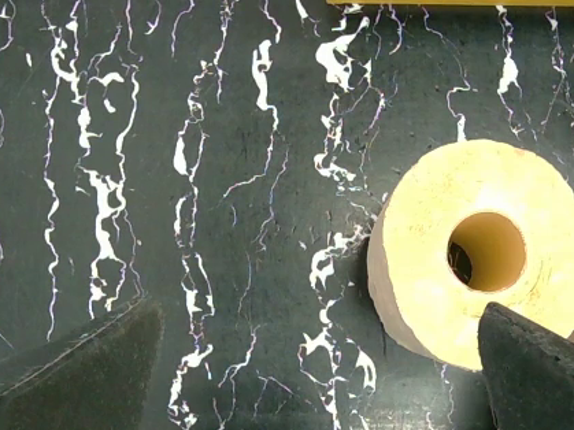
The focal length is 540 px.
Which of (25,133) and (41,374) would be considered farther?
(25,133)

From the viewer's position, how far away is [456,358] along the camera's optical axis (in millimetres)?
248

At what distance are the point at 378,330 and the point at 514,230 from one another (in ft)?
0.424

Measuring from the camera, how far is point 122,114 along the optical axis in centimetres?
39.2

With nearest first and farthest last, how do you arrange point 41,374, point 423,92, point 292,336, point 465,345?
point 41,374
point 465,345
point 292,336
point 423,92

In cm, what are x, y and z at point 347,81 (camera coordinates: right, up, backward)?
(4.4, 9.5, -38.7)

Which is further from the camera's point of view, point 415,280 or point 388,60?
point 388,60

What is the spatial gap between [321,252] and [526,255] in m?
0.147

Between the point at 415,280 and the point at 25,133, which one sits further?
the point at 25,133

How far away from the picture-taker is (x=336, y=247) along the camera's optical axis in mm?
367

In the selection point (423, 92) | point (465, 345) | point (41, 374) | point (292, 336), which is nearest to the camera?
point (41, 374)

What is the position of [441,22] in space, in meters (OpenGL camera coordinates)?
(0.113, 0.140, -0.391)

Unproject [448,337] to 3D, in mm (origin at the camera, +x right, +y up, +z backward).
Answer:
(77, -59, -250)

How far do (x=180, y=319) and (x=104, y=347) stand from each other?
256mm

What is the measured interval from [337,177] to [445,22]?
0.140 metres

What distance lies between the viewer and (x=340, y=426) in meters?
0.347

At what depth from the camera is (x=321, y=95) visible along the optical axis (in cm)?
38.6

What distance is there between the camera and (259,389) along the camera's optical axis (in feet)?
1.162

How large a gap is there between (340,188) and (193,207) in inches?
4.03

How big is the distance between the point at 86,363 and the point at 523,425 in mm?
91

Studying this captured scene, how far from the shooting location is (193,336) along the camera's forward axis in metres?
0.363

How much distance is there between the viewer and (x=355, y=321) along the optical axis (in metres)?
0.358

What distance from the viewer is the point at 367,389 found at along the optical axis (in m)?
0.350
